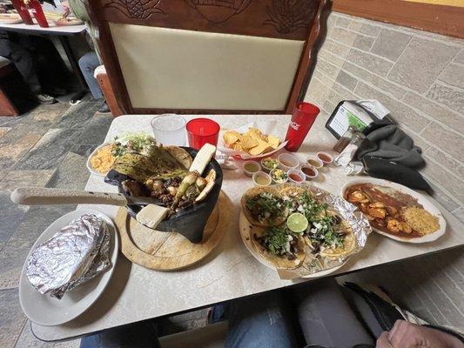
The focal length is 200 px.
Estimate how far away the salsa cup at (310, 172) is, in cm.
77.0
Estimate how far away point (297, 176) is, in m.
0.743
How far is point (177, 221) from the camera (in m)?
0.426
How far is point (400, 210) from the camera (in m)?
0.703
